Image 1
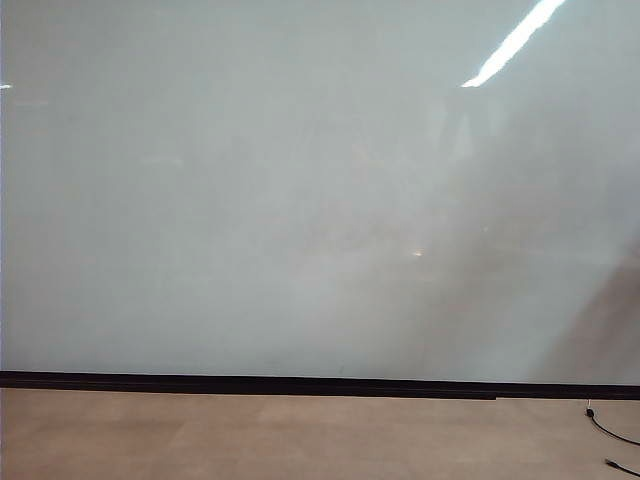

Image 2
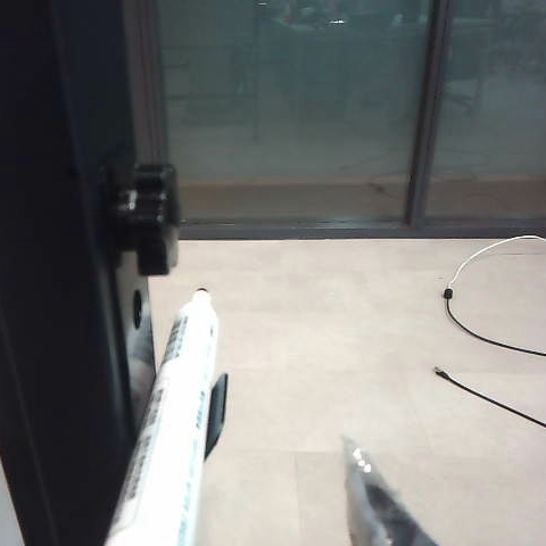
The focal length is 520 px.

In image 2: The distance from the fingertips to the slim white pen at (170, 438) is 1.3 centimetres.
